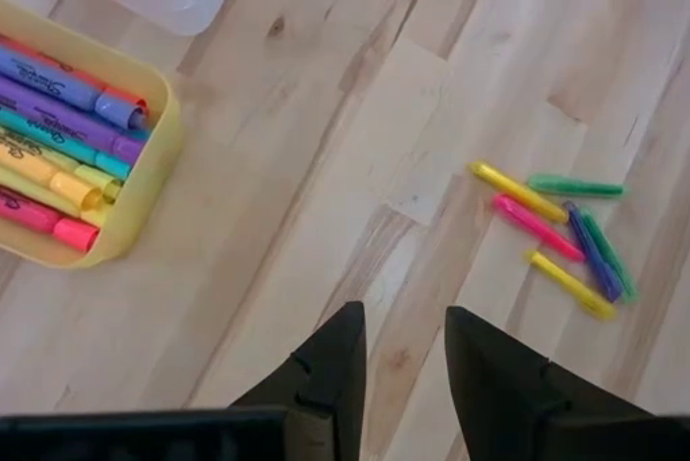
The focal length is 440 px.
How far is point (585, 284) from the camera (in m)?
0.348
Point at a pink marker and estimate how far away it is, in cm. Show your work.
Location: (519, 215)
Edge pixels: (495, 198), (583, 260)
Apparent size = √((583 − 495)² + (260 − 198)²) = 108 px
Physical size ≈ 8.6 cm
Distance = focal length × physical size ÷ apparent size = 440 × 8.6 ÷ 108 = 35.0 cm
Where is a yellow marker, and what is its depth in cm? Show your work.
Location: (497, 180)
Edge pixels: (470, 163), (566, 220)
Apparent size = √((566 − 470)² + (220 − 163)²) = 112 px
Physical size ≈ 8.9 cm
Distance = focal length × physical size ÷ apparent size = 440 × 8.9 ÷ 112 = 35.0 cm
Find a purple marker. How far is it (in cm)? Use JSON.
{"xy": [3, 92], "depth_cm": 26.7}
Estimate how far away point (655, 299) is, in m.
0.357
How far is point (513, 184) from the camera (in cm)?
34.0
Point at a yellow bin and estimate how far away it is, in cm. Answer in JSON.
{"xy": [119, 69], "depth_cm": 27.1}
